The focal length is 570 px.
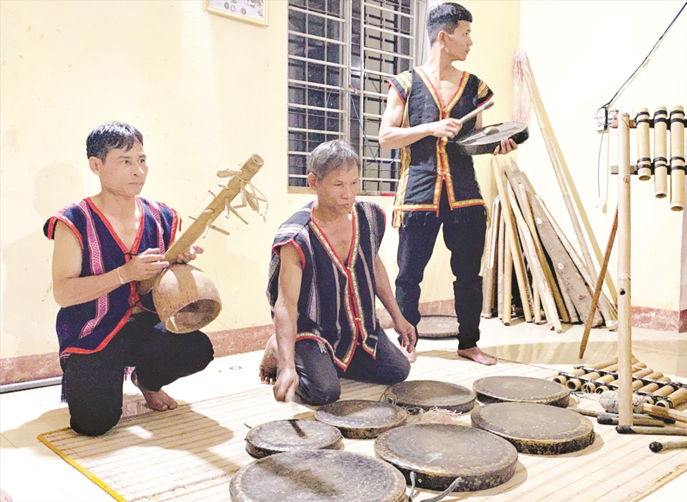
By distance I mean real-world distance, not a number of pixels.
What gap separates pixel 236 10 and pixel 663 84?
10.3 feet

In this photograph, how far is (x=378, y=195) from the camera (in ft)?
14.2

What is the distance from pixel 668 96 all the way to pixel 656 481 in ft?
11.2

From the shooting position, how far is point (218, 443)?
208 centimetres

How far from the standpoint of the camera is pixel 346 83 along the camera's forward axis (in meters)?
4.22

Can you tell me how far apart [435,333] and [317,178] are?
1.82m

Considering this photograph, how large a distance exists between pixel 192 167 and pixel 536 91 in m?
3.32

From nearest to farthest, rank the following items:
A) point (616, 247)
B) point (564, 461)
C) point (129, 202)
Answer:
point (564, 461), point (129, 202), point (616, 247)

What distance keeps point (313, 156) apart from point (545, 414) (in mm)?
1415

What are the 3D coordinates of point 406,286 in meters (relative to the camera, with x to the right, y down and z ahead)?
(0.35, 0.20, 3.22)

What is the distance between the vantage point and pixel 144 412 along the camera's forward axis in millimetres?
2404

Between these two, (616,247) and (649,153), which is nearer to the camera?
(649,153)

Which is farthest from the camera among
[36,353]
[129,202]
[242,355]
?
[242,355]

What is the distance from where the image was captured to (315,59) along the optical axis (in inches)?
161

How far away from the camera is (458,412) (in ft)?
7.71

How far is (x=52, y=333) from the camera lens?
2848 millimetres

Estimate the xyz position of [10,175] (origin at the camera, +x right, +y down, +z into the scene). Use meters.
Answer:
(-1.58, -0.36, 2.70)

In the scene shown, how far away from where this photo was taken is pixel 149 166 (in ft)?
10.2

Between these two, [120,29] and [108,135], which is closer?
[108,135]

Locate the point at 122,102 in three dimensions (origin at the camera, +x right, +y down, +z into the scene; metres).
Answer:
(-1.16, -0.78, 3.00)

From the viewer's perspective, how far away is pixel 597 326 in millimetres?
4363

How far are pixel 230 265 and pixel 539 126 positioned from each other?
3.12 meters

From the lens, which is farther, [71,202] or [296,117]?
[296,117]
